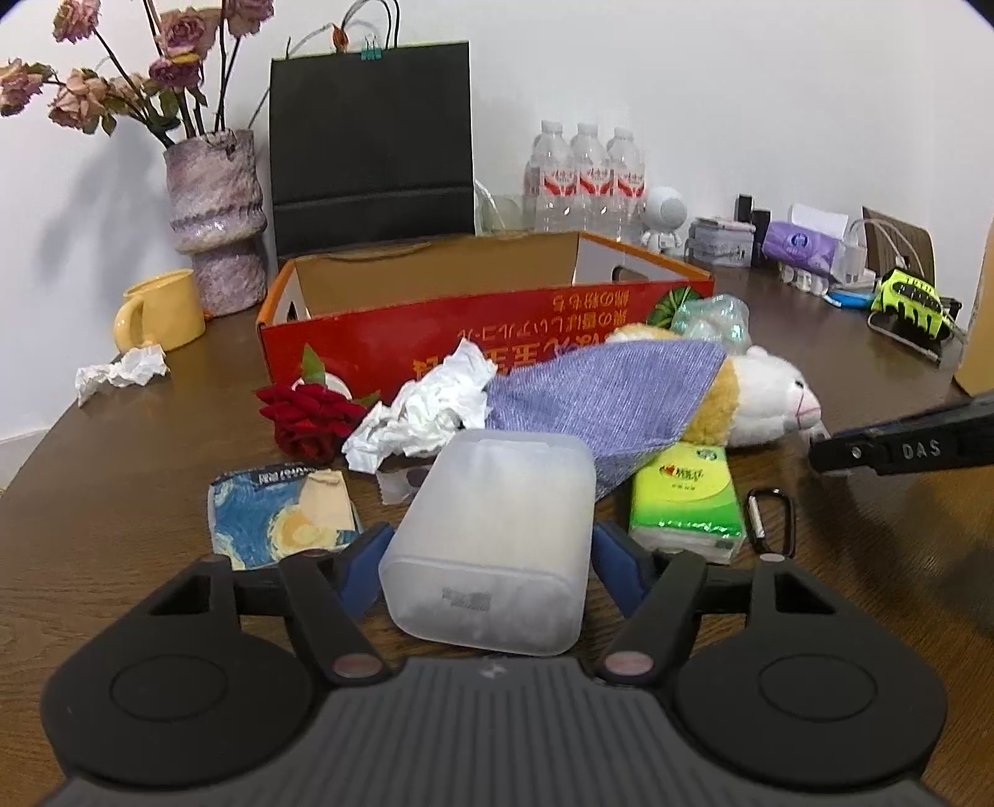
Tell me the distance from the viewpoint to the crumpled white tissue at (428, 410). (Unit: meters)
0.234m
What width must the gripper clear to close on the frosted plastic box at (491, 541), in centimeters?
5.6cm
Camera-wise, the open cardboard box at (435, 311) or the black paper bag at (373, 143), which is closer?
The open cardboard box
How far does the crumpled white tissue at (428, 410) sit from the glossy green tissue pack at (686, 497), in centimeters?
13.1cm
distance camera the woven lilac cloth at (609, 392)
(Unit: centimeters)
22.5cm
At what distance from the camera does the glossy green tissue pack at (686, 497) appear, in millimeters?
188mm
